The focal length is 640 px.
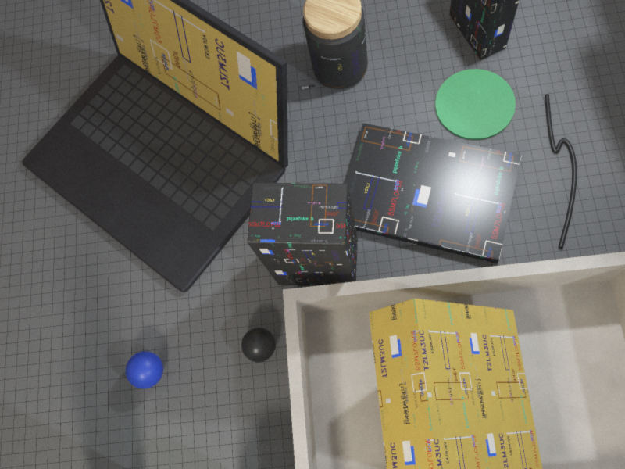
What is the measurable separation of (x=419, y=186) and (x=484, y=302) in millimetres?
158

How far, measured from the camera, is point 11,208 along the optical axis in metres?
0.863

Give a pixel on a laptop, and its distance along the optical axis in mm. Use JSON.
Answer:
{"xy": [171, 135], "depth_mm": 852}

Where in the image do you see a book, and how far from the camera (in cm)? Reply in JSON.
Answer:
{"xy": [432, 191], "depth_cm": 78.0}

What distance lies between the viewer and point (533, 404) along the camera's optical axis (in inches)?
27.75

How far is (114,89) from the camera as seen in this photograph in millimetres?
886

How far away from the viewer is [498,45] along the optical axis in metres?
0.829

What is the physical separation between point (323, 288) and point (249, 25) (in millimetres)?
420

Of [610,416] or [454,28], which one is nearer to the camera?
[610,416]

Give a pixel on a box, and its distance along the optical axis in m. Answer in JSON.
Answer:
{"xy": [304, 232], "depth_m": 0.613}

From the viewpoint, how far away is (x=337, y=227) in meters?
0.610

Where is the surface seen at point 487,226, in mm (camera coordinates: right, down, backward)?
(205, -10, -758)

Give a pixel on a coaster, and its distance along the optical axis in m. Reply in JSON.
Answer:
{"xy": [475, 104], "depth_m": 0.822}

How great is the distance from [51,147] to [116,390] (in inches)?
13.40

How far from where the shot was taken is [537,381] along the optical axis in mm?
712

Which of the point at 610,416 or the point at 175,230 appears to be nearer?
the point at 610,416

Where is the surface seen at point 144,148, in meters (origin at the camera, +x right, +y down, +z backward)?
(-0.222, -0.114, -0.852)

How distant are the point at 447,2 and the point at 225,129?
0.348 meters

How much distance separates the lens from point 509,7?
0.757 meters

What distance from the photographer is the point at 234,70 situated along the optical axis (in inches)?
28.53

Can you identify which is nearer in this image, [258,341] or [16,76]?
[258,341]
